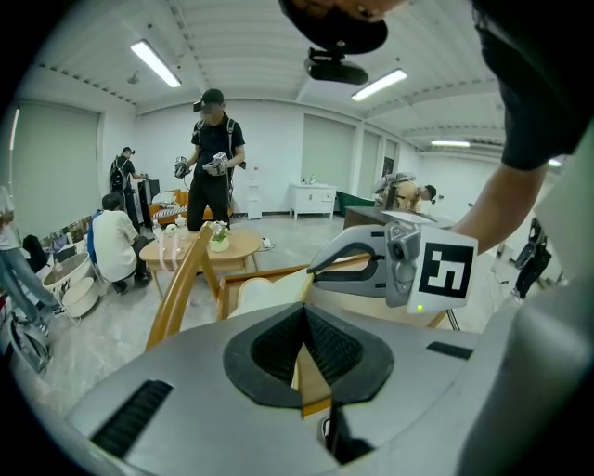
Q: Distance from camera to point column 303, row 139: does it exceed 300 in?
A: No
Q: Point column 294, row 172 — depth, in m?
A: 3.136 m
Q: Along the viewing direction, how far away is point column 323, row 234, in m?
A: 2.446 m
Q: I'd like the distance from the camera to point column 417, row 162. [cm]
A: 405.7 cm
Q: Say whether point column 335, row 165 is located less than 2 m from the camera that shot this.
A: No
